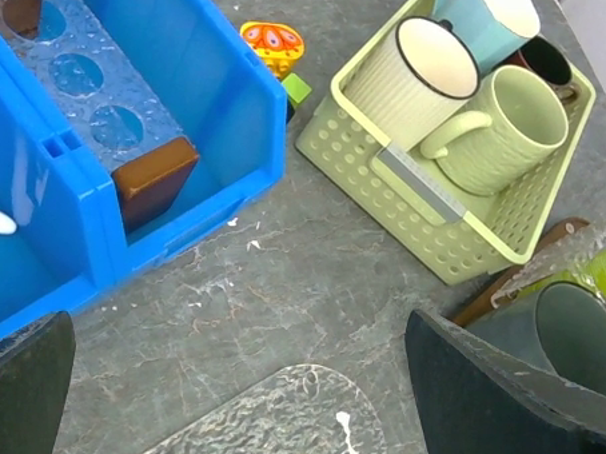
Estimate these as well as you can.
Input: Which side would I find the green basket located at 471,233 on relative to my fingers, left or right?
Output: right
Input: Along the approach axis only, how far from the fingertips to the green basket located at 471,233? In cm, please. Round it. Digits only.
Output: 22
